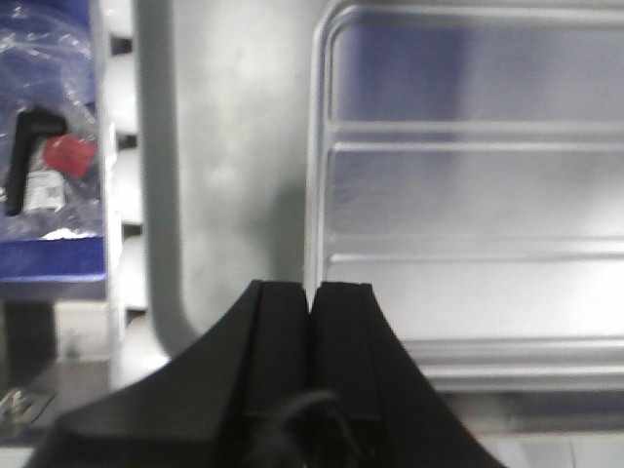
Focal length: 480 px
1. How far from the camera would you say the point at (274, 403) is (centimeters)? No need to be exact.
7 centimeters or so.
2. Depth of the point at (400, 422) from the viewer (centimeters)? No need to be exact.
Maybe 7 centimeters.
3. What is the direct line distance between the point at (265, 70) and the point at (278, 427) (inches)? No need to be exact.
I get 6 inches.
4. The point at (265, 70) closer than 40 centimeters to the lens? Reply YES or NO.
YES.
